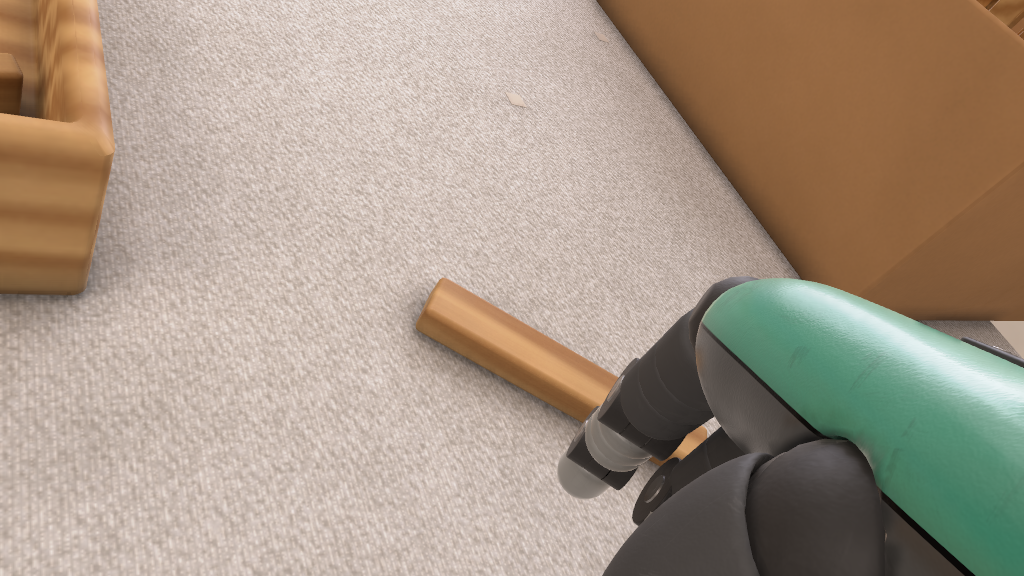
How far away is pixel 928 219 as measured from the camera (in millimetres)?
906

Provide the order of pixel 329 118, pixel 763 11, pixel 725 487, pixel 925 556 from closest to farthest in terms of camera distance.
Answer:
1. pixel 925 556
2. pixel 725 487
3. pixel 329 118
4. pixel 763 11

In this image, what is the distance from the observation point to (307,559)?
1.425ft

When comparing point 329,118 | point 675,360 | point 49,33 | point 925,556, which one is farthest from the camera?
point 329,118

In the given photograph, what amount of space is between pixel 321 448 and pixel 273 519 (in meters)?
0.059

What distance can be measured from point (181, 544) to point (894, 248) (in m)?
0.881

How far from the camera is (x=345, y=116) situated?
2.444 feet

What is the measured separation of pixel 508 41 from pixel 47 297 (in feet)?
2.521

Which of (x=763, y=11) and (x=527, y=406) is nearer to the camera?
(x=527, y=406)

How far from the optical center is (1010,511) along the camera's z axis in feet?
0.230

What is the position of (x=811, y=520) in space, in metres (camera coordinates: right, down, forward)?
(0.035, 0.027, 0.086)

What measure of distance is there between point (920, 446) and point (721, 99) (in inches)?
45.60

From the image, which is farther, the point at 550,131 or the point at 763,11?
the point at 763,11

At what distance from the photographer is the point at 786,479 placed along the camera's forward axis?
92 millimetres

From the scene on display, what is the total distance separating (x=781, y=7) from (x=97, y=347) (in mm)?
1012

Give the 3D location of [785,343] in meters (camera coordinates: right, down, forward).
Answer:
(0.044, 0.009, 0.117)

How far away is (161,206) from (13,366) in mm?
170

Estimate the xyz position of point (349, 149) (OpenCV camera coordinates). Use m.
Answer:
(-0.159, -0.135, 0.713)

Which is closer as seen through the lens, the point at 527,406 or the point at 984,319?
the point at 527,406

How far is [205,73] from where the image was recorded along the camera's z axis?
26.70 inches

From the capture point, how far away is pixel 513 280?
0.708m

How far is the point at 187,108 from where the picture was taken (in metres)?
0.635

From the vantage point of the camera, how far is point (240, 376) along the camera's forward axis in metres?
0.491
